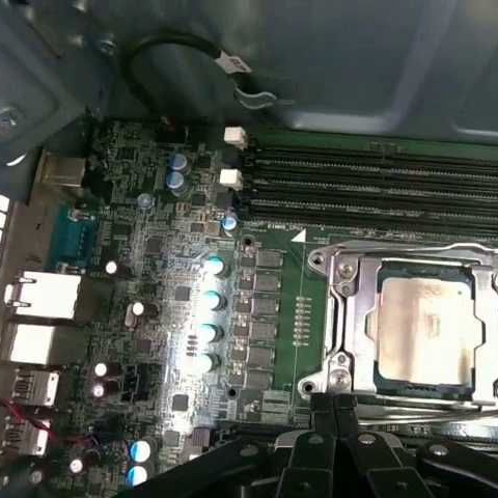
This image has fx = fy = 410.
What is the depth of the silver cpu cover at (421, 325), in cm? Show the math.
Physical size: about 7.1 cm
Edges: (419, 412), (423, 247)
Size in the image = sqrt((423 - 419)^2 + (412 - 247)^2) = 165 px
Distance = focal length * physical size / size in the image = 410 * 7.1 / 165 = 17.6 cm
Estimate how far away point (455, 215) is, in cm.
19.0
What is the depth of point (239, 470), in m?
0.096
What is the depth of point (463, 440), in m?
0.169
